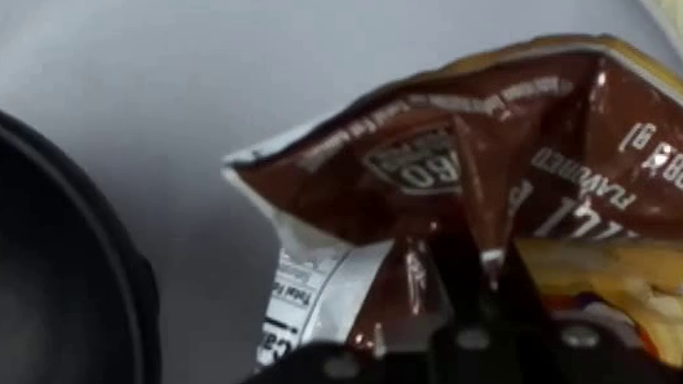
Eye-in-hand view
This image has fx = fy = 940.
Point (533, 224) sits 165 mm from the camera.
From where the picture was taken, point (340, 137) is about 158 mm away.
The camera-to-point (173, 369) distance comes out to 257 mm.
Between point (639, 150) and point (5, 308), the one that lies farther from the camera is point (5, 308).
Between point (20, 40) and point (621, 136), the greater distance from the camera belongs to point (20, 40).
